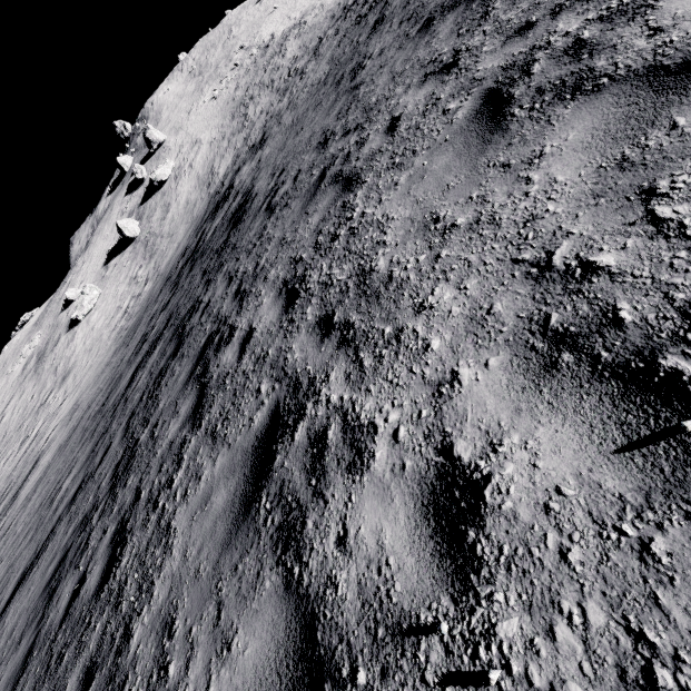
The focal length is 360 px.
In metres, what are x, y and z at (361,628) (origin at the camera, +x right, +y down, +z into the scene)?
(0.08, 1.42, 1.78)

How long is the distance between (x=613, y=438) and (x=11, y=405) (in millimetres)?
45948

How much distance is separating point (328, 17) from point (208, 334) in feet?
109

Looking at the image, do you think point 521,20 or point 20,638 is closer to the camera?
point 521,20

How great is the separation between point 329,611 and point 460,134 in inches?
173

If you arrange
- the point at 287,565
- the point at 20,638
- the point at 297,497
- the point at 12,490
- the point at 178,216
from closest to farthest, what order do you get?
the point at 287,565, the point at 297,497, the point at 20,638, the point at 12,490, the point at 178,216

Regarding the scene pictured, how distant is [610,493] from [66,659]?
569 cm

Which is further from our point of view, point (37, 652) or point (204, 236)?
point (204, 236)

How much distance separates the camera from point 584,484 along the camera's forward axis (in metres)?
1.46

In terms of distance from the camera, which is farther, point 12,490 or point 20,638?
point 12,490

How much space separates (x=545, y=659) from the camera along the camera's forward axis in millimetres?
1270

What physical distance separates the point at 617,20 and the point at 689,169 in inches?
84.3

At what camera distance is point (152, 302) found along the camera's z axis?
20979mm

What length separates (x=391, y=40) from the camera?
9.45 metres

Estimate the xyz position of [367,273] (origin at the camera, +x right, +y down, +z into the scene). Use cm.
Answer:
(23, -74, 367)

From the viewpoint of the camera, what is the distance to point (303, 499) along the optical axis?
2560mm

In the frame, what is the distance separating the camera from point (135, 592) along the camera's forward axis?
3610 millimetres

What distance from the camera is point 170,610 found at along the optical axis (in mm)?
2990

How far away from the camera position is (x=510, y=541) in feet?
5.05

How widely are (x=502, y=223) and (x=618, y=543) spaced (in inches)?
83.5

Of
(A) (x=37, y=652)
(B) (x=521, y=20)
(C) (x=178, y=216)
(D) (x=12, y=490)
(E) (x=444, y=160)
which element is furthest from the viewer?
(C) (x=178, y=216)

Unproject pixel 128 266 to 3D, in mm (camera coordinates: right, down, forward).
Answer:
(-21303, -7742, 35071)

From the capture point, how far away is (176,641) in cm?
272
